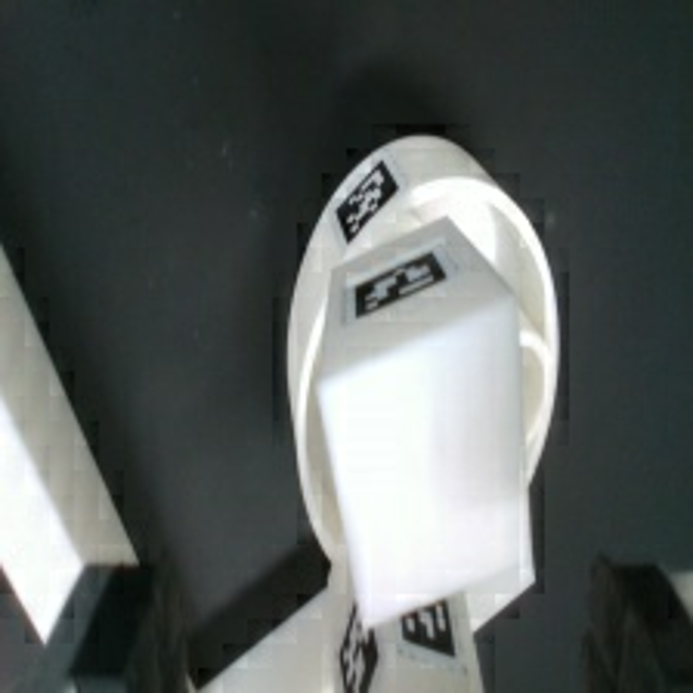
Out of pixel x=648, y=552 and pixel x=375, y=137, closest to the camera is pixel x=375, y=137.
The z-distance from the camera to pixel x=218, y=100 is 6.5 inches.
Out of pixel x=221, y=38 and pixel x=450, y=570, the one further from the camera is pixel x=221, y=38.
